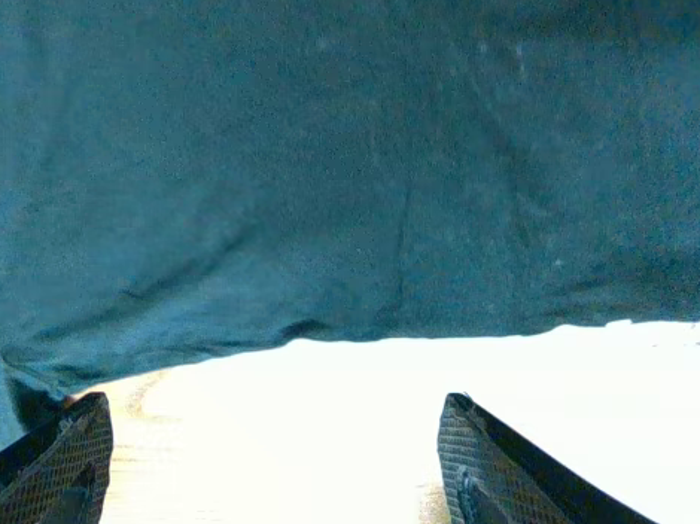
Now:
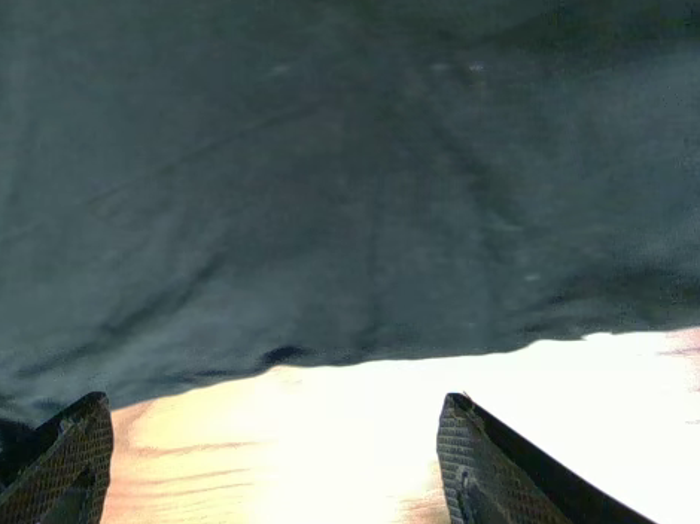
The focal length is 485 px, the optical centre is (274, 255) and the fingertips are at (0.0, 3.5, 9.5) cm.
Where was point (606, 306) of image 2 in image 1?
[630, 294]
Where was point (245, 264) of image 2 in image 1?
[272, 236]
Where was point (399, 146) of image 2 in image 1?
[436, 126]
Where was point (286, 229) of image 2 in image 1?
[317, 204]
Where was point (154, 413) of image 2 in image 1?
[171, 378]
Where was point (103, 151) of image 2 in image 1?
[139, 118]
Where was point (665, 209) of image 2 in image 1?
[699, 199]
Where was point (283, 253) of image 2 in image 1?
[312, 228]
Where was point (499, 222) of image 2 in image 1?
[530, 206]
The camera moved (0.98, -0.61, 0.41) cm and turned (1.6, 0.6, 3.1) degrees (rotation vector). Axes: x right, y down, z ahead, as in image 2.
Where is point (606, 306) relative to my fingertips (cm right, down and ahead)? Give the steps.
Same point in image 1: (630, 294)
Lens distortion: small
Without the rotation = (630, 294) rotated by (-1.6, -0.6, -3.1) degrees = (625, 288)
Disparity in x = 625 - 606 = 19 px
Pixels from centre = 625 - 274 = 351 px
Depth = (focal length * move right - pixels from centre * move ahead) / disparity = (485 * 0.98 - 351 * 0.41) / 19 = (475.3 - 143.91) / 19 = 331.39 / 19 = 17.4 cm
Right of the camera ~ 12.1 cm
Down from the camera ~ 1.8 cm
From the fingertips = (right, down, depth) - fingertips = (12.1, 1.8, 17.4) - (0.0, 3.5, 9.5) = (12.1, -1.7, 7.9) cm
Between the fingers? no
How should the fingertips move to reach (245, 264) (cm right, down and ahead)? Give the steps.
Same point in image 1: (272, 236)
Lens distortion: small
Without the rotation = (272, 236) rotated by (-1.6, -0.6, -3.1) degrees = (266, 250)
Disparity in x = 266 - 245 = 21 px
Pixels from centre = 266 - 274 = -8 px
Depth = (focal length * move right - pixels from centre * move ahead) / disparity = (485 * 0.98 - (-8) * 0.41) / 21 = (475.3 - (-3.28)) / 21 = 478.58 / 21 = 22.8 cm
Right of the camera = (x - centre x) * depth / focal length = (245 - 274) * 22.8 / 485 = -1.4 cm
Down from the camera = (y - centre y) * depth / focal length = (264 - 255) * 22.8 / 485 = 0.4 cm
From the fingertips = (right, down, depth) - fingertips = (-1.4, 0.4, 22.8) - (0.0, 3.5, 9.5) = (-1.4, -3.1, 13.3) cm
Between the fingers? no
